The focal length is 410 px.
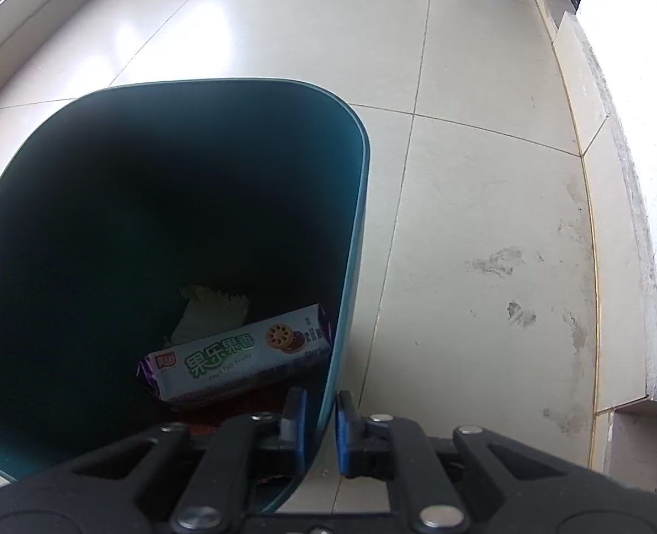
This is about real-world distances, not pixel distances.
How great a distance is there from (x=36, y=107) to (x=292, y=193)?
0.810m

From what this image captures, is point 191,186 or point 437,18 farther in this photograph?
point 437,18

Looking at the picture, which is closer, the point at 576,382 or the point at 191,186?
the point at 191,186

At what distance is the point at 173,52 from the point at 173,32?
0.317 feet

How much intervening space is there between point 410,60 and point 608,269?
1.566ft

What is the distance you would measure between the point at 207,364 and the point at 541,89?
70.2 cm

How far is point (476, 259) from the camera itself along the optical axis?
470mm

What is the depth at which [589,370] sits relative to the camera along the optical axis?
15.81 inches

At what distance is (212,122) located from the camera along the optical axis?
8.40 inches

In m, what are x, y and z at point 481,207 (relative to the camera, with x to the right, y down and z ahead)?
(0.197, -0.078, 0.504)

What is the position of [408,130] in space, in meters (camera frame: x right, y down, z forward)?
(0.117, -0.201, 0.570)

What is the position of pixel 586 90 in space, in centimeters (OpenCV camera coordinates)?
(42.7, -30.3, 54.1)

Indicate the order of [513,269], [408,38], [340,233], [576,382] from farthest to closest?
[408,38]
[513,269]
[576,382]
[340,233]

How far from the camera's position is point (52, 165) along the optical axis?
0.204 metres

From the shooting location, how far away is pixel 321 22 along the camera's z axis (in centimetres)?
72.9

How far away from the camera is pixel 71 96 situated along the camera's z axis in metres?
0.678

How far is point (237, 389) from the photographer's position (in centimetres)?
35.2

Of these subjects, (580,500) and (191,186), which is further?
(191,186)

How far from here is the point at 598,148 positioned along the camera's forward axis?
490 mm

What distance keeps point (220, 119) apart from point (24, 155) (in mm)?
119

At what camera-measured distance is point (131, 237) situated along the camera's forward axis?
29.0 cm

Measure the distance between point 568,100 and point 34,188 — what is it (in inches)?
31.01

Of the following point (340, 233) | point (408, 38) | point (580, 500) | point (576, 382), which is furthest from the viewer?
point (408, 38)
